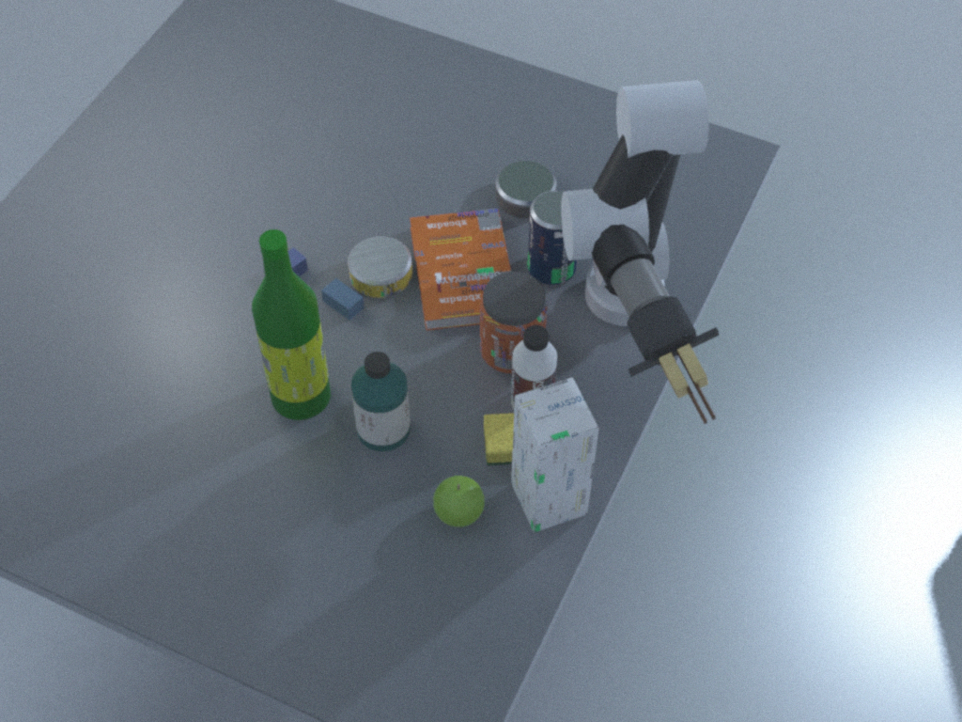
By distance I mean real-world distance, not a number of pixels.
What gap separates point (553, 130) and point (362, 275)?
404 mm

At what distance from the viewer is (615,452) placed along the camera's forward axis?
1.694 metres

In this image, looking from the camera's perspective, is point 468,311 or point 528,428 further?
point 468,311

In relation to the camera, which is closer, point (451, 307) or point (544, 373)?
point (544, 373)

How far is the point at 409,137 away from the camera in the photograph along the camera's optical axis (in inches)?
79.00

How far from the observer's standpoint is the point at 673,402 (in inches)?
97.02

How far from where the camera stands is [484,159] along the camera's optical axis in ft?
6.503

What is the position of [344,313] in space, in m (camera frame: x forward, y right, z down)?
(1.807, -0.180, -0.062)

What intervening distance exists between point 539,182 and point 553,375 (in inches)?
14.05

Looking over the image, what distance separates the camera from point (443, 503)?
1.596 metres

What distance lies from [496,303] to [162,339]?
0.449m

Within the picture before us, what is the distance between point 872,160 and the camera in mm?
2815

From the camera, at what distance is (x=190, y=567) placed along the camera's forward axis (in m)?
1.600

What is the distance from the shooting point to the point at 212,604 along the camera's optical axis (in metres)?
1.573

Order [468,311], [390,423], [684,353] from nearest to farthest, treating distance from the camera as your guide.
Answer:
1. [684,353]
2. [390,423]
3. [468,311]

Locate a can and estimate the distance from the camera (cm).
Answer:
(548, 242), 177.1 cm

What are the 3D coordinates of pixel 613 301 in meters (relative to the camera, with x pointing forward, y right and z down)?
(1.787, 0.173, -0.078)

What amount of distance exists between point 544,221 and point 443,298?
17.0 centimetres
